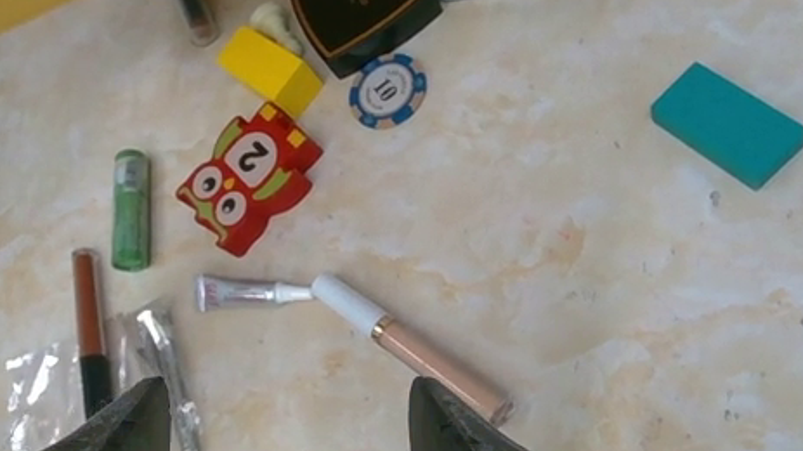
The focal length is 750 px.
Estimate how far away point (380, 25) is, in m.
0.361
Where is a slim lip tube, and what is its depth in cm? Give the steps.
Position in the image: (372, 321)
Edge pixels: (314, 282), (507, 414)
Size in pixels = √((507 - 314)² + (414 - 282)²) = 234 px
True size ≈ 10.4 cm
Distance = focal length · true size / size in pixels = 750 · 10.4 / 234 = 33.3 cm
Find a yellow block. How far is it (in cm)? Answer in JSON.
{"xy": [269, 70], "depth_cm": 37.8}
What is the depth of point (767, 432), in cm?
25.9
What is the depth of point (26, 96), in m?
0.505
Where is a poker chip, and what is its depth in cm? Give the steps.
Position in the image: (387, 92)
Edge pixels: (359, 120), (415, 65)
Size in pixels = √((415 - 359)² + (120 - 65)²) = 78 px
True size ≈ 3.7 cm
Distance = focal length · true size / size in pixels = 750 · 3.7 / 78 = 35.6 cm
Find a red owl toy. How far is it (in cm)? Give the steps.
Position in the image: (250, 186)
Edge pixels: (201, 222), (300, 128)
Size in pixels = √((300 - 201)² + (222 - 128)²) = 137 px
True size ≈ 6.9 cm
Distance = focal length · true size / size in pixels = 750 · 6.9 / 137 = 37.8 cm
